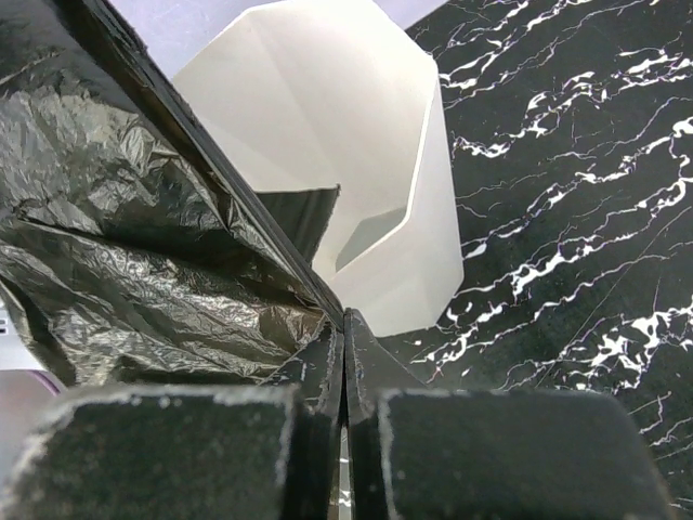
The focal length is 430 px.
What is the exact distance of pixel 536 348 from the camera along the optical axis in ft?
1.394

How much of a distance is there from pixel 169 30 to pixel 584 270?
0.568 meters

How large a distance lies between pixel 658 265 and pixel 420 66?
0.328 m

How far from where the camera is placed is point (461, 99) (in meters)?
0.539

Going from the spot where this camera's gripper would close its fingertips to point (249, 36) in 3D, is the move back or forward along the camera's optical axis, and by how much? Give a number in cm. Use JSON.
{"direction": "forward", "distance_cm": 15.6}

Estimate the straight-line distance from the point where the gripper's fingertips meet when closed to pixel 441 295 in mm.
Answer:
279

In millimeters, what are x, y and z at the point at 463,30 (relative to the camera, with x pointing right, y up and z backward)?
(153, 315, -567)

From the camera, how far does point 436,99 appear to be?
0.222 metres

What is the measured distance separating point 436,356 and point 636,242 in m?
0.230

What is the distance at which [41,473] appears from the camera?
0.031 metres

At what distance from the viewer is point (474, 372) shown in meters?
0.441

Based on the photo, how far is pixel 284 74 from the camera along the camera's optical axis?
13.13 inches

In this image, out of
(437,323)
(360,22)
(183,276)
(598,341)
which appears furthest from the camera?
(437,323)

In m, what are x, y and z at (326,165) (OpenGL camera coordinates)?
(-0.025, 0.102, -0.437)

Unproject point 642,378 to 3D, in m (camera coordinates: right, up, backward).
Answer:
(0.267, -0.104, -0.383)

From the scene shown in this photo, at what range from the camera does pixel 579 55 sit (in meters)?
0.494

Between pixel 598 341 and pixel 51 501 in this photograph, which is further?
pixel 598 341

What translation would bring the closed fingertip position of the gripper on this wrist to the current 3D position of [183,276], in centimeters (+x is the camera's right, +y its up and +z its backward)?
(-5.8, 1.5, -0.3)

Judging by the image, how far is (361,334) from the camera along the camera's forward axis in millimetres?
119

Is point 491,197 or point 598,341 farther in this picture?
point 491,197

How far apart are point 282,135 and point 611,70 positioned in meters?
0.382

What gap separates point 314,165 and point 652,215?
13.44 inches

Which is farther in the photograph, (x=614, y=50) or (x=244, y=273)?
(x=614, y=50)

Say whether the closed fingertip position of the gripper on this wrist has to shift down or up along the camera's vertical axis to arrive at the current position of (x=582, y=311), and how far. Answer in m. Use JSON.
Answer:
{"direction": "down", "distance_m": 0.027}

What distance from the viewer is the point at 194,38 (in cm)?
55.3

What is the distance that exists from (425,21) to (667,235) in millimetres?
421

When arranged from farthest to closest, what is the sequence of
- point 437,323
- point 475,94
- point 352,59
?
point 475,94 > point 437,323 > point 352,59
